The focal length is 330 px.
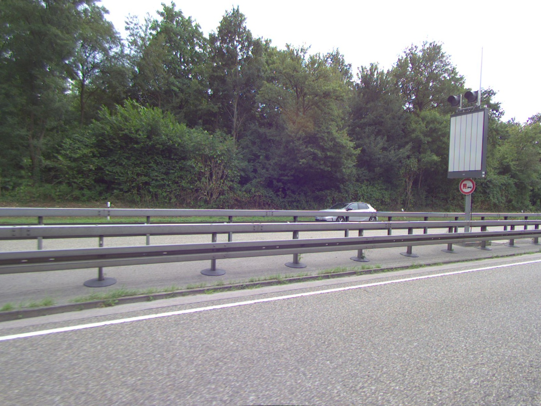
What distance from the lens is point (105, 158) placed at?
21696 millimetres

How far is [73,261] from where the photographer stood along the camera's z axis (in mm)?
5243

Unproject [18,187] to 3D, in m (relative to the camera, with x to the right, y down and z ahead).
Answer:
(-14.60, -0.86, 19.72)

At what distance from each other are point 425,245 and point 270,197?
17036 millimetres

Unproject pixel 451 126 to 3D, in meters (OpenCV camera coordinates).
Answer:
(6.96, -2.82, 12.64)

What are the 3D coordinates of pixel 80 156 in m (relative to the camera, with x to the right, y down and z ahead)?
(-11.83, -2.78, 21.16)

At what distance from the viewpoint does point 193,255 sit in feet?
20.2

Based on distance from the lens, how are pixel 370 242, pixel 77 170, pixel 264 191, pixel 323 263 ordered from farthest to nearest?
pixel 264 191 → pixel 77 170 → pixel 370 242 → pixel 323 263

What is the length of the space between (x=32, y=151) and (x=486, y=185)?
49.3 meters

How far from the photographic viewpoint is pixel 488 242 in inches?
490

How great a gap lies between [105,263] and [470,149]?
1224 cm

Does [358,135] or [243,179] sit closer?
[243,179]

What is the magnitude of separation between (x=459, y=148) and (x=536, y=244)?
4700 millimetres

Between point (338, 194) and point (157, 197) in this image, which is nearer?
point (157, 197)

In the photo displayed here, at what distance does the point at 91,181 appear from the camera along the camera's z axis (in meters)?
21.5

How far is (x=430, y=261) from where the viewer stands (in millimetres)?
8805

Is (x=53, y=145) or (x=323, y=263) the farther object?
(x=53, y=145)

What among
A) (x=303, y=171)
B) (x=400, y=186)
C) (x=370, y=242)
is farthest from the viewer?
(x=400, y=186)

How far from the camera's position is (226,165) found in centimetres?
2563

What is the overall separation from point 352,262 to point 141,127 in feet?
58.2

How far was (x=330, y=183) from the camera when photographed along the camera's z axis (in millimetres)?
31088

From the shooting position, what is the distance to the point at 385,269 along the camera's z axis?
7730mm

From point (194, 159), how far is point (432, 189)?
28.9 m
